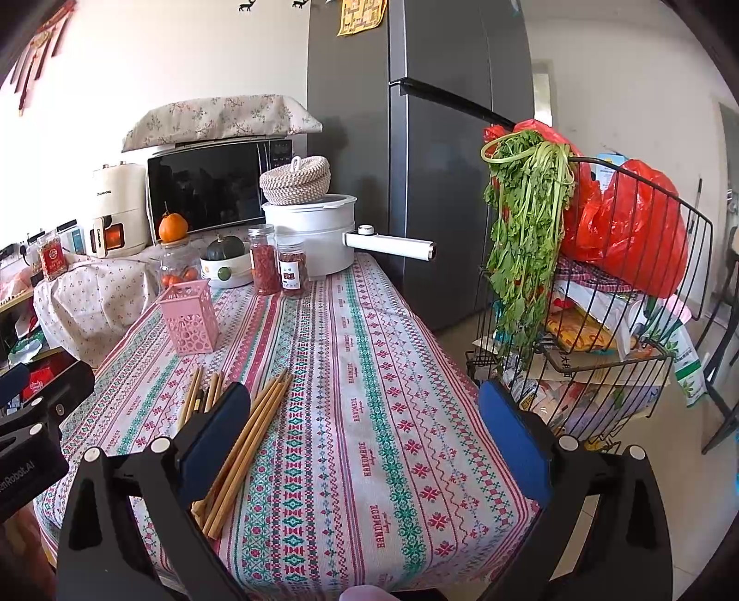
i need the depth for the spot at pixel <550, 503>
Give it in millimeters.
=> 44
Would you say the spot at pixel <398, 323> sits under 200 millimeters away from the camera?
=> No.
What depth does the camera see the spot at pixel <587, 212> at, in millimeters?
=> 159
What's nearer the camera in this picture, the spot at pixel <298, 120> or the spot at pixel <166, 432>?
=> spot at pixel <166, 432>
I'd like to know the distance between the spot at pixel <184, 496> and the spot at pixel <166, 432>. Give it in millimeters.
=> 287
